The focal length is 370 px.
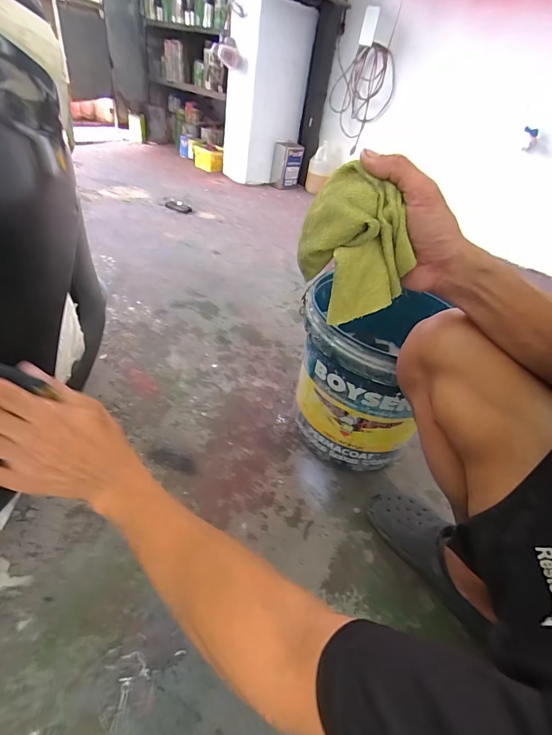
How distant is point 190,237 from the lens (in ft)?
5.33

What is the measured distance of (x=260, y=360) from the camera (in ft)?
3.35

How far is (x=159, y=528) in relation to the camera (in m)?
0.32

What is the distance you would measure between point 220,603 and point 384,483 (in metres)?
0.56

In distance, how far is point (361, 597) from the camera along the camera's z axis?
593mm

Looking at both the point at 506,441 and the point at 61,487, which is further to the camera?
the point at 506,441

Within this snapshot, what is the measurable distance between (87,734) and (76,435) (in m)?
0.37

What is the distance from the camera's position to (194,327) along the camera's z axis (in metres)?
1.10

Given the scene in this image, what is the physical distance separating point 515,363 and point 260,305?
3.093 feet

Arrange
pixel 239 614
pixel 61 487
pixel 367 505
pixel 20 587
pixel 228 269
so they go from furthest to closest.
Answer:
pixel 228 269, pixel 367 505, pixel 20 587, pixel 61 487, pixel 239 614

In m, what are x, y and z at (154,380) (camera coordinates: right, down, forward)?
(-0.295, 0.032, 0.898)

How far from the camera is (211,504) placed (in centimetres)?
67.3

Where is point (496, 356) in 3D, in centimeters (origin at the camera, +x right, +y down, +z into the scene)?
(24.1, -1.2, 40.3)

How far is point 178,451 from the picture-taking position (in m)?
0.75

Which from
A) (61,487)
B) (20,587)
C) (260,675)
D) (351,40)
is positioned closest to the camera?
(260,675)

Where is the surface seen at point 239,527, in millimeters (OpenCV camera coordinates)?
(-63, 280, 648)

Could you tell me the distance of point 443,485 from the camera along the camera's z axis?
1.567ft

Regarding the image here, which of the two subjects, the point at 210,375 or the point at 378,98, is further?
the point at 378,98

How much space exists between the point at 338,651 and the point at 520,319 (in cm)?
33.7

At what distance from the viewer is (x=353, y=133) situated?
7.838ft

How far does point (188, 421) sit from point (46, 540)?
32.6 cm

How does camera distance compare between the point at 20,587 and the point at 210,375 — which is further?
the point at 210,375

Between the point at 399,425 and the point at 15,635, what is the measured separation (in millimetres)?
642
